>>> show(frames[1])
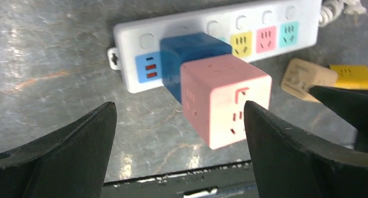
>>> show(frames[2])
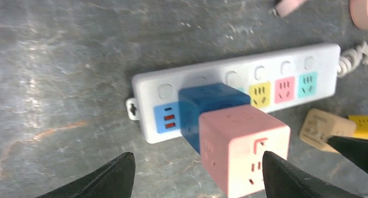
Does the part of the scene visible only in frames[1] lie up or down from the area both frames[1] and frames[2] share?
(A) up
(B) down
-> B
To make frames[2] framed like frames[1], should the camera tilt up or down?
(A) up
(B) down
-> B
